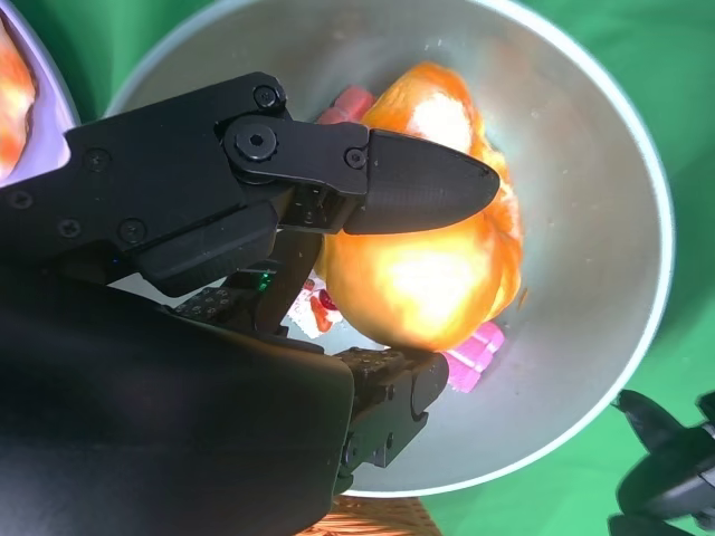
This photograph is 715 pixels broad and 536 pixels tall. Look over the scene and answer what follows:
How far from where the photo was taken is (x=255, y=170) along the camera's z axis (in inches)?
2.95

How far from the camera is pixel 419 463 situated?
0.199m

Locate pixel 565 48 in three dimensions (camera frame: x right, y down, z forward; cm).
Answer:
(5.9, -6.3, 12.4)

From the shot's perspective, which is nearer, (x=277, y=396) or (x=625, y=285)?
(x=277, y=396)

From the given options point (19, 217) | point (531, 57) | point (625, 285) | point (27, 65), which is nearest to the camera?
point (19, 217)

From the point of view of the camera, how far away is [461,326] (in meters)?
0.121

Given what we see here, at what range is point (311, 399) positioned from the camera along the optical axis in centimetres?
6.9

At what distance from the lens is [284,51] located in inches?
6.35

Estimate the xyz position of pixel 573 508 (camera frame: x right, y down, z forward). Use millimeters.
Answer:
(160, 183, 325)

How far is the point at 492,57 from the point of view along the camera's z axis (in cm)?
15.6

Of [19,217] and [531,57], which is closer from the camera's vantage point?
[19,217]

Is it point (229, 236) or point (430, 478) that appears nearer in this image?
point (229, 236)

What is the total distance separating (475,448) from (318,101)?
171 mm

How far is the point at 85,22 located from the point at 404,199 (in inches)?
8.31

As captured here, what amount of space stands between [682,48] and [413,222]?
191mm

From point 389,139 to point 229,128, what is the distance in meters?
0.031

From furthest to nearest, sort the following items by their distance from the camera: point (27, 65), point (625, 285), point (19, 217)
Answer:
point (27, 65)
point (625, 285)
point (19, 217)

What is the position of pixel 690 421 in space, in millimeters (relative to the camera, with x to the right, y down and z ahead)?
(216, 102, 283)

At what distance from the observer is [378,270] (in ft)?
0.383

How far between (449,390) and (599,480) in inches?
6.78

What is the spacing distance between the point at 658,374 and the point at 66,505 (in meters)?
0.315

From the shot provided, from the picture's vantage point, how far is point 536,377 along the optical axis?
0.656ft

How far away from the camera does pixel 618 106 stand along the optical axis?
12.9 cm
